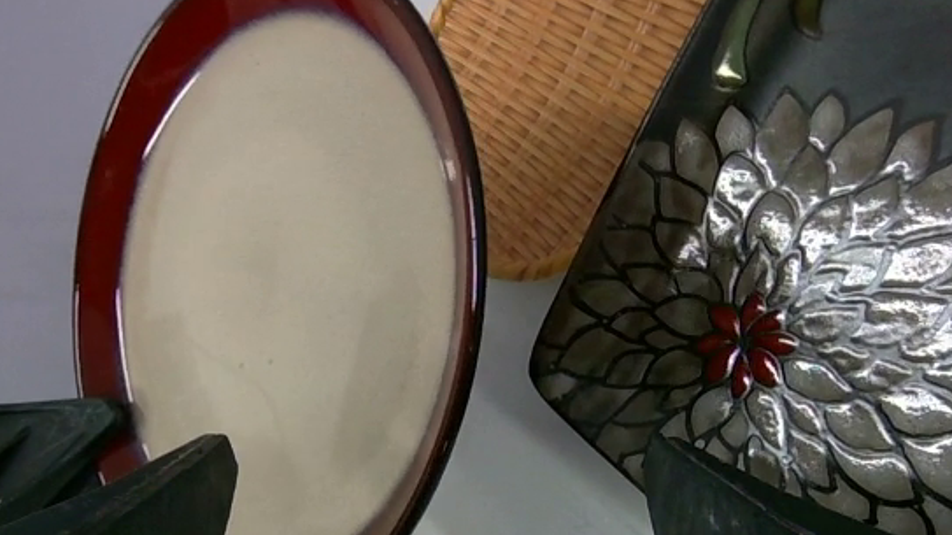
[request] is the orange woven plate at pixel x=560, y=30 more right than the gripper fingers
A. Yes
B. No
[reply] A
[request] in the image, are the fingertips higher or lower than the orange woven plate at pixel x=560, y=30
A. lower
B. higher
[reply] A
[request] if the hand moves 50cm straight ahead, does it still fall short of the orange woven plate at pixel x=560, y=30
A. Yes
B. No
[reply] B
